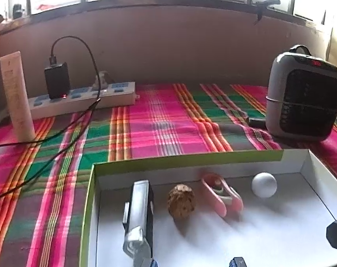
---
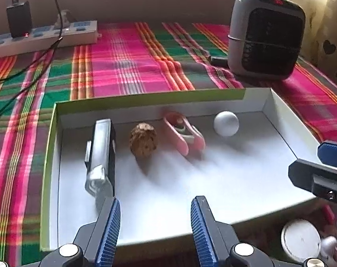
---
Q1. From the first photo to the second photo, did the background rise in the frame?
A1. yes

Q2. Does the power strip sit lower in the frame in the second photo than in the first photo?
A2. no

